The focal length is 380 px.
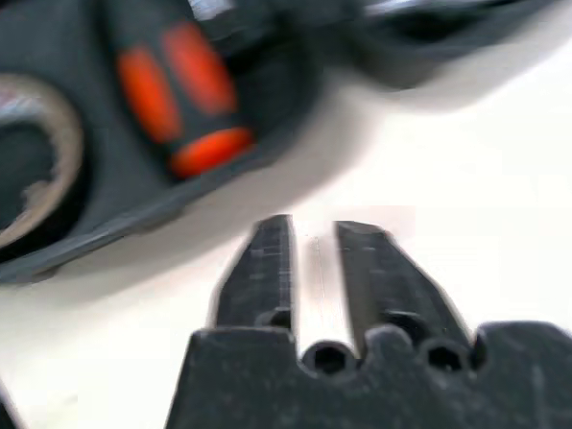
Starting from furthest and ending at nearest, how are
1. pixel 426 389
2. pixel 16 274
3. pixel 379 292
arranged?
1. pixel 16 274
2. pixel 379 292
3. pixel 426 389

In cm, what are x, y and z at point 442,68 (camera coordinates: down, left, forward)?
(-5.3, -5.7, 13.7)

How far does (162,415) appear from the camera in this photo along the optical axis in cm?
11.9

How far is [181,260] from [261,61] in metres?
0.074

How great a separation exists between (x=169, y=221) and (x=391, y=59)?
0.305 ft

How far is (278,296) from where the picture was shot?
0.234 feet

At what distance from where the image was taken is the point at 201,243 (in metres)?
0.129

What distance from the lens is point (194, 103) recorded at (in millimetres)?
115

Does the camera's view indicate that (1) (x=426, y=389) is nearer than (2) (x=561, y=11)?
Yes

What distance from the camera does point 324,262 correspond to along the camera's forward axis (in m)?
0.125

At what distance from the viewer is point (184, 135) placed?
113 mm

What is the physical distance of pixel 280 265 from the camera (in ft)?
0.263

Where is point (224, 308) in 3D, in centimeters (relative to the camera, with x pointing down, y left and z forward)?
(1.7, 1.1, 7.0)

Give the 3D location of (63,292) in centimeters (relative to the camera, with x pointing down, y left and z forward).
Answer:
(2.6, 7.5, 12.8)

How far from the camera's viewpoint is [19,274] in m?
0.104

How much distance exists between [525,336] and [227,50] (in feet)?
0.382

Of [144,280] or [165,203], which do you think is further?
[144,280]

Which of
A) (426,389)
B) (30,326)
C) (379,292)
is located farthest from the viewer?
(30,326)

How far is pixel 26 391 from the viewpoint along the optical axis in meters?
0.121

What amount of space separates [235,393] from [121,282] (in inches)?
3.62

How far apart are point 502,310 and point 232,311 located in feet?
0.307

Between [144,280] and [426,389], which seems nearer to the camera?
[426,389]

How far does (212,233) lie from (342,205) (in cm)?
4.5
